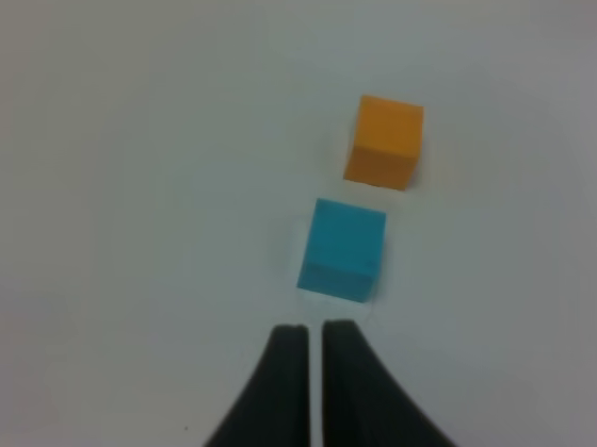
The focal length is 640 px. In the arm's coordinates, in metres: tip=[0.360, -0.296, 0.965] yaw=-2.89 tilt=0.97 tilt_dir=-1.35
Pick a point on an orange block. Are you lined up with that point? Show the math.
Orange block: pixel (388, 133)
Where the gripper would land if lowered straight down: below the image
Offset right in the image ~ 0.068 m
Offset up in the image ~ 0.203 m
Image right, in the arm's axes = (cos(yaw), sin(yaw)) = (cos(-2.89), sin(-2.89)) = (-0.969, -0.249)
Image up, in the arm's axes = (-sin(yaw), cos(yaw)) = (0.249, -0.969)
Move = offset right * image right + offset up * image up = 0.068 * (-0.969, -0.249) + 0.203 * (0.249, -0.969) = (-0.015, -0.214) m
New position = tip + move = (0.360, -0.296) + (-0.015, -0.214) = (0.345, -0.510) m
Distance to move = sqrt((-0.015)**2 + (-0.214)**2) = 0.215 m
Lined up (within 0.02 m)? 0.215 >= 0.02, so no
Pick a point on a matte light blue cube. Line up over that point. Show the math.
Matte light blue cube: pixel (341, 265)
Where the gripper would land if lowered straight down: below the image
Offset right in the image ~ 0.035 m
Offset up in the image ~ 0.115 m
Image right, in the arm's axes = (cos(yaw), sin(yaw)) = (cos(-2.89), sin(-2.89)) = (-0.969, -0.249)
Image up, in the arm's axes = (-sin(yaw), cos(yaw)) = (0.249, -0.969)
Move = offset right * image right + offset up * image up = 0.035 * (-0.969, -0.249) + 0.115 * (0.249, -0.969) = (-0.005, -0.120) m
New position = tip + move = (0.360, -0.296) + (-0.005, -0.120) = (0.355, -0.416) m
Distance to move = sqrt((-0.005)**2 + (-0.120)**2) = 0.120 m
Lined up before moving (within 0.02 m)? 0.120 >= 0.02, so no
